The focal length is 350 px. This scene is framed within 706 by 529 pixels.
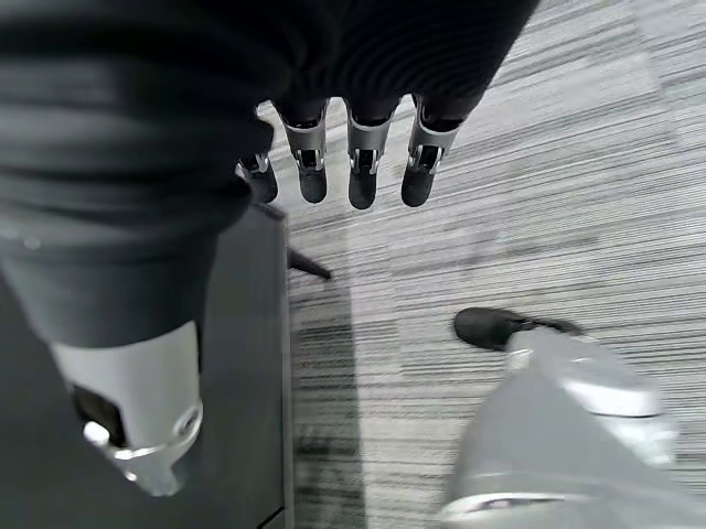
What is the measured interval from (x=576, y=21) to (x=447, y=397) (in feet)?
2.190

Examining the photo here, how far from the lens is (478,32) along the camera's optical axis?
70 mm

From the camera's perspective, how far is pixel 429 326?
0.605 m

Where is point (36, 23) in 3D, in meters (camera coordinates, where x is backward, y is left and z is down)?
(-0.036, 0.032, -0.028)

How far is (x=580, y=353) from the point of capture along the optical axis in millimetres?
292

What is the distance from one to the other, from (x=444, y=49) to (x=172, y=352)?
0.083 m

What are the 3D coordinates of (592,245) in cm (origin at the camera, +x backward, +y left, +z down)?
(-52.5, -38.3, -5.5)

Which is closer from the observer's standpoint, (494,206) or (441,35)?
(441,35)

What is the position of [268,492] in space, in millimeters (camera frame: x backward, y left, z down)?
(-389, 76, 234)

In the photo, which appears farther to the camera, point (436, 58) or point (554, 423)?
point (554, 423)

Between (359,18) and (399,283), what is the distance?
23.19 inches

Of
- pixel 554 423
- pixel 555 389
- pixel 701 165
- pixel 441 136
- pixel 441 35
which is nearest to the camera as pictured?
pixel 441 35

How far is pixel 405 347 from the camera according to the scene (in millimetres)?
616

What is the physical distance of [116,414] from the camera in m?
0.066

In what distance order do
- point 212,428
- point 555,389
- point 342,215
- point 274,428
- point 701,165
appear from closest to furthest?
point 555,389, point 212,428, point 274,428, point 701,165, point 342,215

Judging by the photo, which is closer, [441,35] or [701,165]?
[441,35]

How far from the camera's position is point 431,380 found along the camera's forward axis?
590 mm

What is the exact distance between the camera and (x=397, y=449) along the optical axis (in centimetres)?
59.5

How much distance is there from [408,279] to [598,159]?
1.125ft

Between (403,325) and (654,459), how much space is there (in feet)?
1.269

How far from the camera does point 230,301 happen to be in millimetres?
373

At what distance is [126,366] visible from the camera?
0.204 feet

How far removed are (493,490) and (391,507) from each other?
1.795 feet
